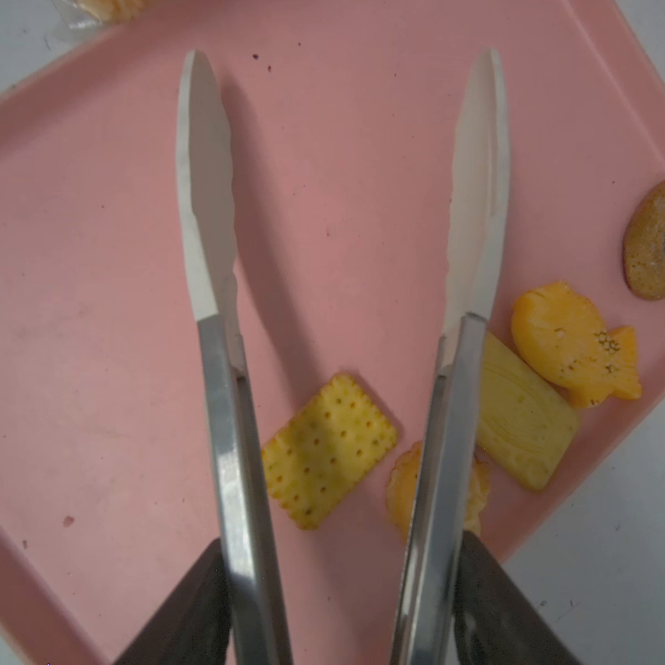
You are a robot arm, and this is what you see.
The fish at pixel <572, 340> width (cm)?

4.0 cm or so.

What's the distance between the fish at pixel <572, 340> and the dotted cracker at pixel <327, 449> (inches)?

Somewhere around 5.0 in.

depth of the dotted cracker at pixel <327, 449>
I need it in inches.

I'd estimate 6.6 in.

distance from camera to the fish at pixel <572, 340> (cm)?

It's 17.9 cm away.

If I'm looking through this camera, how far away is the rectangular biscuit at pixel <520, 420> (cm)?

It's 17.6 cm away.

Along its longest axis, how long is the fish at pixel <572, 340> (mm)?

around 76 mm

